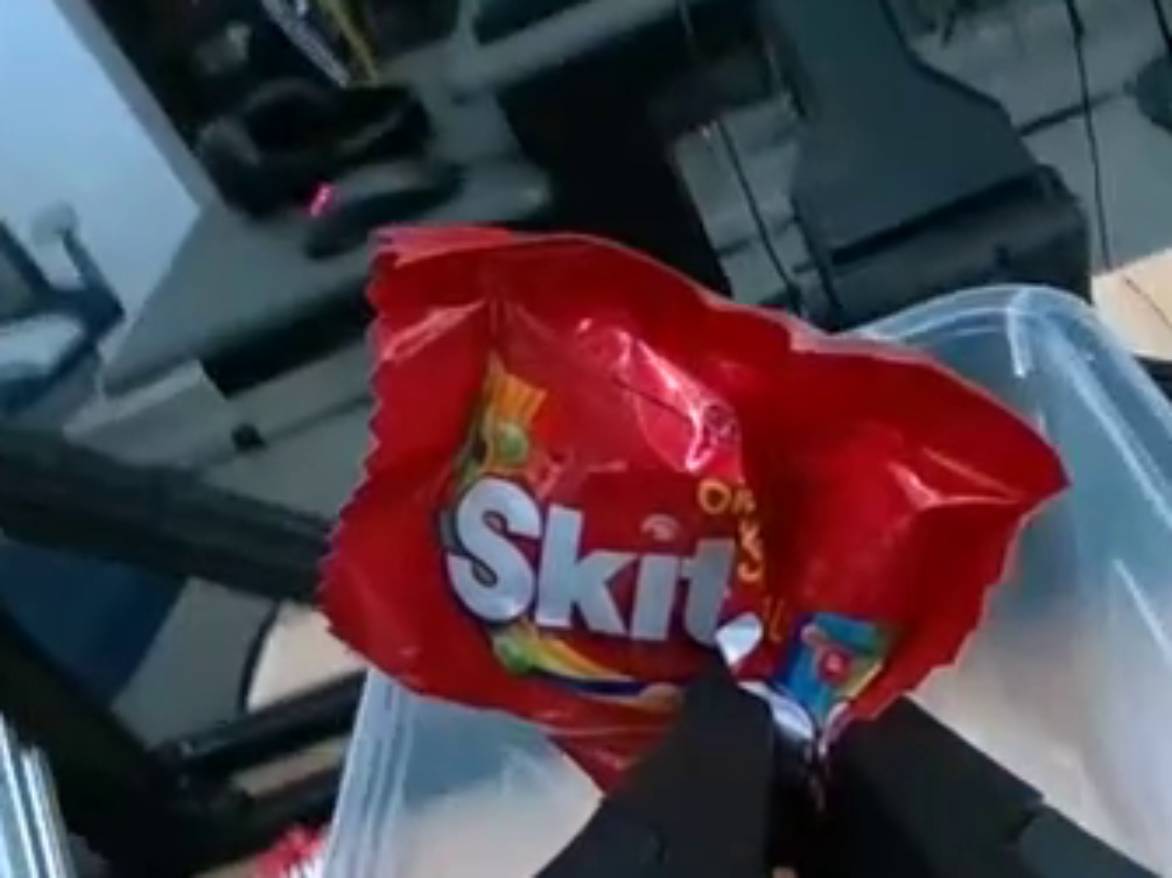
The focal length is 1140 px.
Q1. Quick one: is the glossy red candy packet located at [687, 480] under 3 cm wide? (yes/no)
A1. no

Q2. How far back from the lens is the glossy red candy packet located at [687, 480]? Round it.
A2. 11 cm

